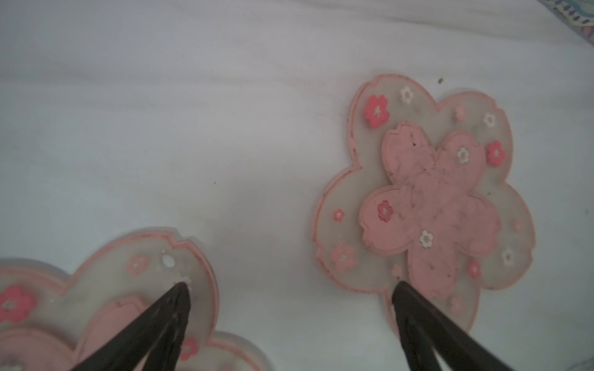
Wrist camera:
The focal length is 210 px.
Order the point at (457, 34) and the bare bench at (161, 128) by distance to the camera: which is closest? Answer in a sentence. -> In this photo, of the point at (457, 34) and the bare bench at (161, 128), the one closer to the camera is the bare bench at (161, 128).
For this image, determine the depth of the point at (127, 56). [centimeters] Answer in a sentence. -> The depth of the point at (127, 56) is 9.9 centimeters.
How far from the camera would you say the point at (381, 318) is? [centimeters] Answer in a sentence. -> Seen from the camera, the point at (381, 318) lies at a depth of 11.9 centimeters.
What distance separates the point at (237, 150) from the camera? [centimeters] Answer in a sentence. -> From the viewpoint of this photo, the point at (237, 150) is 10.7 centimeters away.
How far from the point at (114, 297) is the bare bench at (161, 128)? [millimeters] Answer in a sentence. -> The distance from the bare bench at (161, 128) to the point at (114, 297) is 76 millimeters.
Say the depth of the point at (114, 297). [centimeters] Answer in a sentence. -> The point at (114, 297) is at a depth of 9.5 centimeters.
